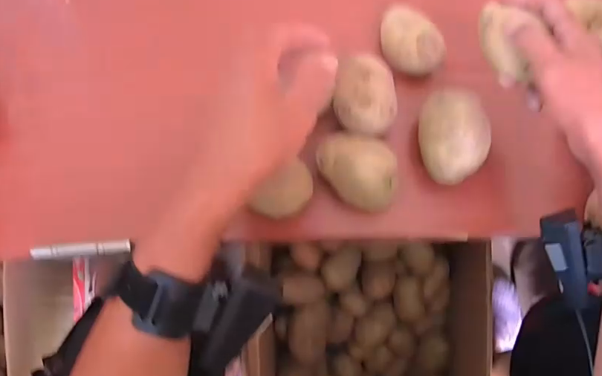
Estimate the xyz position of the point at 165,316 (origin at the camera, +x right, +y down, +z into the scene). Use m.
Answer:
(-0.076, 0.068, 0.239)

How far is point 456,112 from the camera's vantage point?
33.5cm

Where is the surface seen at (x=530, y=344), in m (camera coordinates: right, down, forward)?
(0.232, 0.151, 0.401)

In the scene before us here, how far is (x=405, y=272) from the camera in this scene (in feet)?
1.969

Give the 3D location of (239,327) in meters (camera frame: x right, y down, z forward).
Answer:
(-0.039, 0.085, 0.271)

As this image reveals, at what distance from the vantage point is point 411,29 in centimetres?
36.9

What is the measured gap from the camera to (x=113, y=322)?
0.786 ft

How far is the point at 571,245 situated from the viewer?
0.274 meters

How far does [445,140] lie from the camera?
13.27 inches

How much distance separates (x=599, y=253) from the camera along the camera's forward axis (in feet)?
0.853

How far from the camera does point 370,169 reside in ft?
1.091

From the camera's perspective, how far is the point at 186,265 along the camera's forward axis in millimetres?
243
